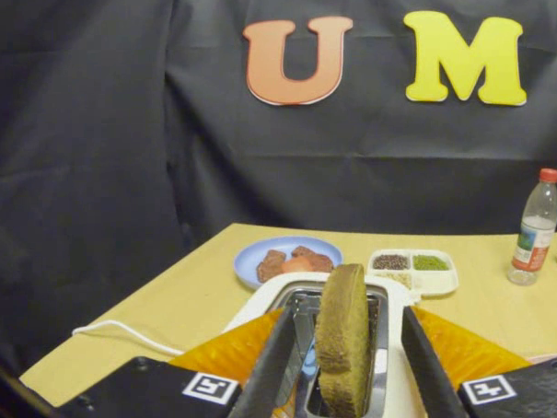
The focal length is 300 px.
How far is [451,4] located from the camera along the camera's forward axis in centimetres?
53.4

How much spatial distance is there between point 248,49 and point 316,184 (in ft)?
1.685

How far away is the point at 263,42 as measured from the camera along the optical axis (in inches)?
29.47

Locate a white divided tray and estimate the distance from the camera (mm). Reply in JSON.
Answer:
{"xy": [438, 284], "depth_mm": 433}

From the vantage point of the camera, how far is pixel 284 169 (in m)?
0.827

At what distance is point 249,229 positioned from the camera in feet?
2.654

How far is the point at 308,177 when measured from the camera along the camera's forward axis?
81.5 cm

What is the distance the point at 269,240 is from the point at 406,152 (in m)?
0.441

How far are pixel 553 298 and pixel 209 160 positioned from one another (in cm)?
94.9

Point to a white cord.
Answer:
(153, 343)

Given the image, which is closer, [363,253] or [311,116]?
[363,253]

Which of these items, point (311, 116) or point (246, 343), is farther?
point (311, 116)

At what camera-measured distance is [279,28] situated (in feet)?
2.375

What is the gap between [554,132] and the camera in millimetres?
533

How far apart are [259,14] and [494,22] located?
722 millimetres

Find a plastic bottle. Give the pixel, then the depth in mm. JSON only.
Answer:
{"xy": [537, 227], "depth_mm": 341}

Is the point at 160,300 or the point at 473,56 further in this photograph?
the point at 473,56

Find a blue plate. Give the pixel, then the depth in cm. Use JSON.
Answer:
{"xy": [249, 257], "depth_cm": 60.2}

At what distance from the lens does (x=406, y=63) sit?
2.137 feet

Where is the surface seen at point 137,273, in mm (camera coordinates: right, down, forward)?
(-444, 231, 813)

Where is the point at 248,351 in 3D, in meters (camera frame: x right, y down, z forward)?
(-0.016, 0.064, 0.105)
